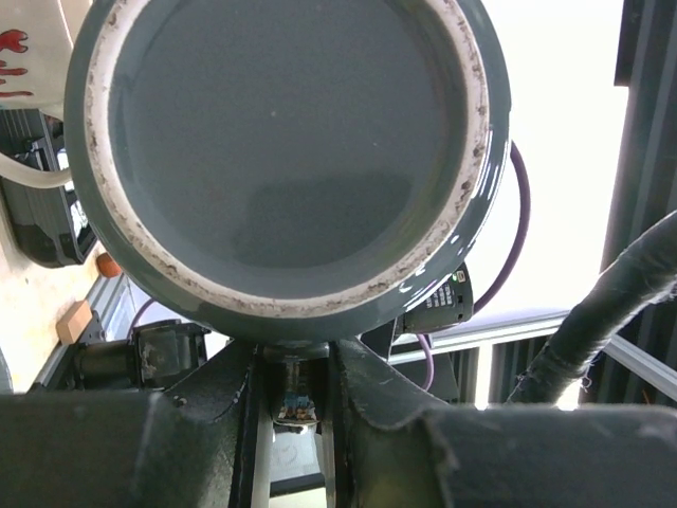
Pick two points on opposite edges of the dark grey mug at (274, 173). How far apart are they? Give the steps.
Physical size ~ 8.8 cm
Opposite edges: (73, 173), (499, 173)
Apparent size = 499 - 73 = 426 px
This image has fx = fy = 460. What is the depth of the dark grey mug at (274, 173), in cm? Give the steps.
Depth = focal length * physical size / apparent size = 460 * 8.8 / 426 = 9.5 cm
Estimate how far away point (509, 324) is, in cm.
95.8
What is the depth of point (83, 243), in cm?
47.0
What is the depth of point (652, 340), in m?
2.20
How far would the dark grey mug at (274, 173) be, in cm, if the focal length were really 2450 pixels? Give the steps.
Depth = focal length * physical size / apparent size = 2450 * 8.8 / 426 = 50.6 cm
